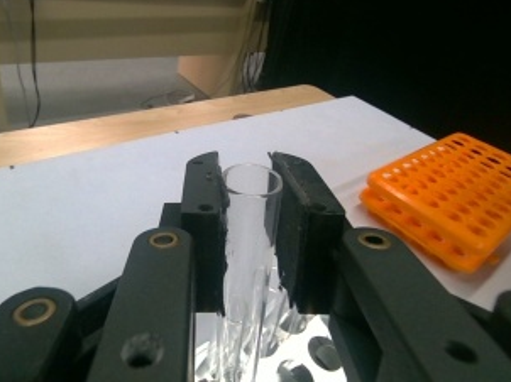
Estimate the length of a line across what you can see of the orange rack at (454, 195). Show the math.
Actual size: about 12.6 cm
Opposite edges: (410, 154), (510, 229)
Apparent size = sqrt((510 - 410)^2 + (229 - 154)^2) = 125 px
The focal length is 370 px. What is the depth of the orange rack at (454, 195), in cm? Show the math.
Distance from the camera = focal length * actual size / apparent size = 370 * 12.6 / 125 = 37.3 cm
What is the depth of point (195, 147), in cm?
46.2
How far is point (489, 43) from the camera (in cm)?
96.8
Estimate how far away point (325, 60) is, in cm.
148.0
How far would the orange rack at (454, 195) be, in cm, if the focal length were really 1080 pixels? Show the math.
Distance from the camera = focal length * actual size / apparent size = 1080 * 12.6 / 125 = 108.9 cm
